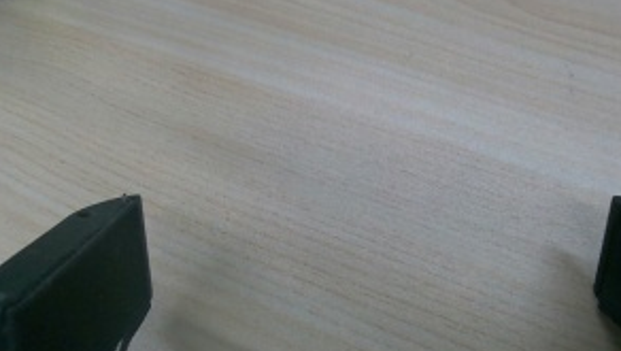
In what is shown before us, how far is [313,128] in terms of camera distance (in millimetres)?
120

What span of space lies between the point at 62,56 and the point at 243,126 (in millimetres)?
64

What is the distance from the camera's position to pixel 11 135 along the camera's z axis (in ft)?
0.427

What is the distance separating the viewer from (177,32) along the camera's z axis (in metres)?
0.140

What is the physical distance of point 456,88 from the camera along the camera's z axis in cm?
12.0

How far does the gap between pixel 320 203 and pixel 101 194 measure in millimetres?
56

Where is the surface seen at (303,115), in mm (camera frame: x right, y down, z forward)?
(-2, -16, 122)

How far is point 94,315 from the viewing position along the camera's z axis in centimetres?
6.9

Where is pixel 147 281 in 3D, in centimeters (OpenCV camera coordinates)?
(-2.9, 1.9, 8.4)

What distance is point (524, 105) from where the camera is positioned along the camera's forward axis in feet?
0.379

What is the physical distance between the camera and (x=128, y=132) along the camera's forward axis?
4.97 inches

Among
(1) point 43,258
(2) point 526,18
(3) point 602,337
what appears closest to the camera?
(1) point 43,258

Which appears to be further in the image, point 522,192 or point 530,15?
point 530,15

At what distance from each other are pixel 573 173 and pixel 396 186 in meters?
0.041

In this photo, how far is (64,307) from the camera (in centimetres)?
6.3

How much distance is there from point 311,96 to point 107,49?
0.214ft

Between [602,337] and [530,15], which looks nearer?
[602,337]

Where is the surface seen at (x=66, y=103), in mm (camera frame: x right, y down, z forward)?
(-69, -20, 133)

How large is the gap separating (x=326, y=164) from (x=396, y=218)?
0.022m

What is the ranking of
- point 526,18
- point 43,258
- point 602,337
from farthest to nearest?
1. point 526,18
2. point 602,337
3. point 43,258

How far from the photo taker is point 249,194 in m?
0.113

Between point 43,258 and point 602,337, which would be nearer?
point 43,258

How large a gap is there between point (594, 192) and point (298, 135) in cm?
7.2
